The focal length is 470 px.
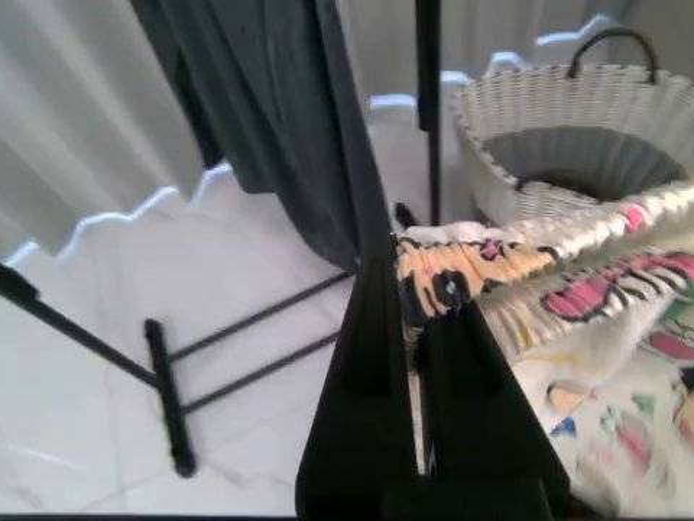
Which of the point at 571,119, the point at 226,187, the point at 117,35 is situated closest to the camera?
the point at 571,119

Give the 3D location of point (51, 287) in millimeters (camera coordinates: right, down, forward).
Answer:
(-831, 76, 1339)

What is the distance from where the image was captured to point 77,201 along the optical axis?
1.378 meters

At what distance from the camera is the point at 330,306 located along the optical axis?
1.168m

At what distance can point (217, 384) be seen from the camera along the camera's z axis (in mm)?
1100

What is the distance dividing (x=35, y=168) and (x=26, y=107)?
18.6 cm

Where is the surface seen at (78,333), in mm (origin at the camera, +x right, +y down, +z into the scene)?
(-465, 127, 825)

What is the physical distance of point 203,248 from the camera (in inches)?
52.47

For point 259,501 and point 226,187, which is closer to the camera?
point 259,501

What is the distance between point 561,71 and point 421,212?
520 mm

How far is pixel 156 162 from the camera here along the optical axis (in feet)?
4.472

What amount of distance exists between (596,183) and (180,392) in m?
1.062

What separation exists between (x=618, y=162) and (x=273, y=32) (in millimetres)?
794

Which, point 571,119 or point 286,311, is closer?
point 571,119

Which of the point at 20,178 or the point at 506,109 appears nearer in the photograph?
the point at 506,109

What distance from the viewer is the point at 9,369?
1.209m

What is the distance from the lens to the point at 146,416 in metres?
1.084

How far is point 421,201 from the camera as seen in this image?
1301mm

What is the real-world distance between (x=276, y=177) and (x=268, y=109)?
14.6cm

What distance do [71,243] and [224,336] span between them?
619 millimetres

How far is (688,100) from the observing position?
2.538ft

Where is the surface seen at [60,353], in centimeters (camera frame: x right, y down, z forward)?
(-73.2, 23.9, 121.3)

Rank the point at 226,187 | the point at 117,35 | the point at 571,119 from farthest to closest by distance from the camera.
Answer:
the point at 226,187
the point at 117,35
the point at 571,119
